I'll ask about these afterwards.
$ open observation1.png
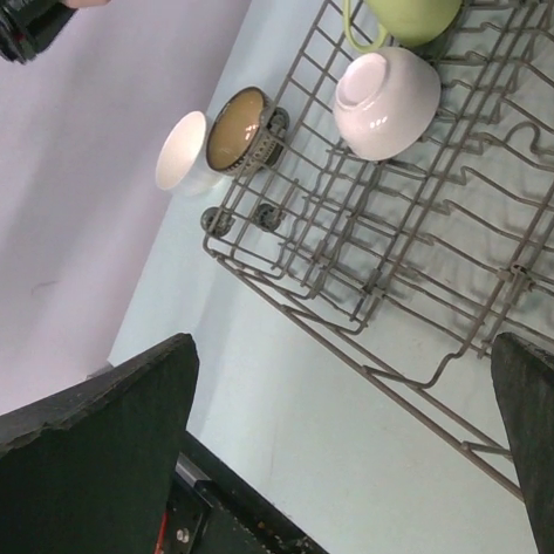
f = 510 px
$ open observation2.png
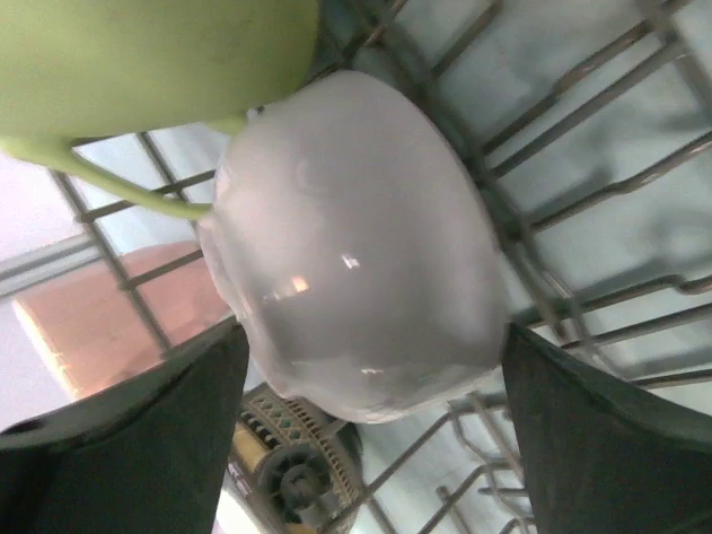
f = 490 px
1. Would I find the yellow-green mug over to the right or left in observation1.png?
right
